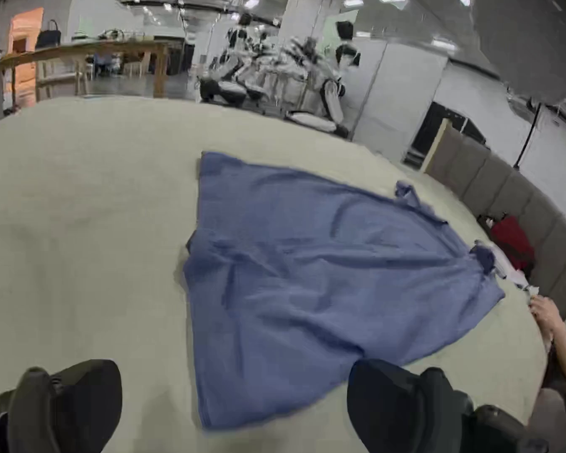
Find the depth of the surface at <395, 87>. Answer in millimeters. 2639 mm.
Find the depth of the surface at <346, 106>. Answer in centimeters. 340.7 cm.
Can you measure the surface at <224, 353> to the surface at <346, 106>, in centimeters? 396.1 cm.
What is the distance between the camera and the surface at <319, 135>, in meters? 0.890 m.
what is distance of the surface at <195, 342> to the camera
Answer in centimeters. 12.8 cm.
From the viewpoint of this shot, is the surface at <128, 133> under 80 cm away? Yes.
